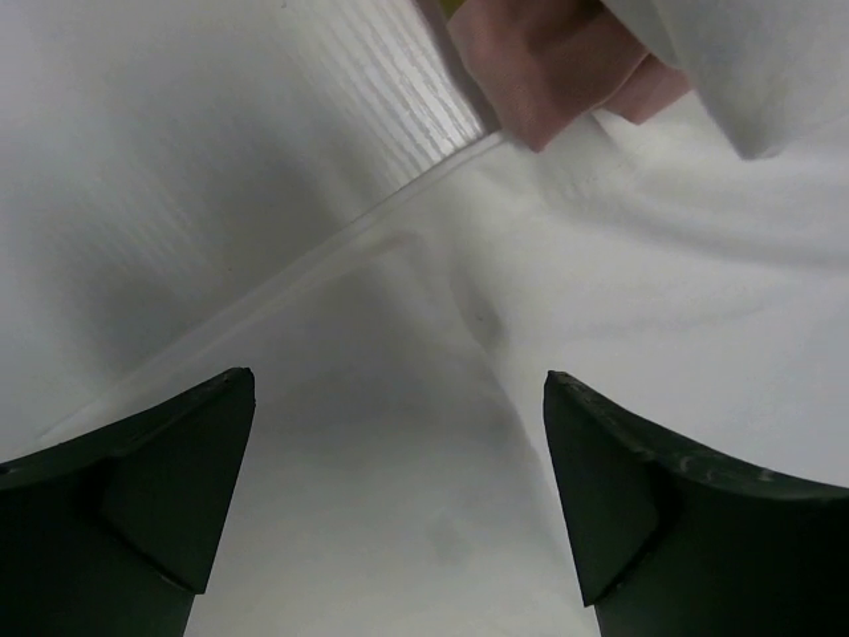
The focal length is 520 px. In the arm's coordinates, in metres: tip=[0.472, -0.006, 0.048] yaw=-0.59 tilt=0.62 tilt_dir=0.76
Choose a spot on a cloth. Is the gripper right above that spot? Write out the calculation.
Cloth: pixel (549, 60)
Spot straight below the gripper: (385, 347)
Offset right in the picture: about 0.038 m
Offset up in the picture: about 0.085 m
Picture right, in the arm's axes = (cos(yaw), sin(yaw)) = (cos(-0.59), sin(-0.59)) = (0.831, -0.556)
Picture up, in the arm's axes = (-sin(yaw), cos(yaw)) = (0.556, 0.831)
Move = offset right * picture right + offset up * picture up = 0.038 * (0.831, -0.556) + 0.085 * (0.556, 0.831) = (0.079, 0.050) m
Target = tip + move = (0.472, -0.006) + (0.079, 0.050) = (0.551, 0.044) m
Distance to move = sqrt(0.079^2 + 0.050^2) = 0.093 m
Lined up (within 0.02 m)? 0.093 >= 0.02, so no
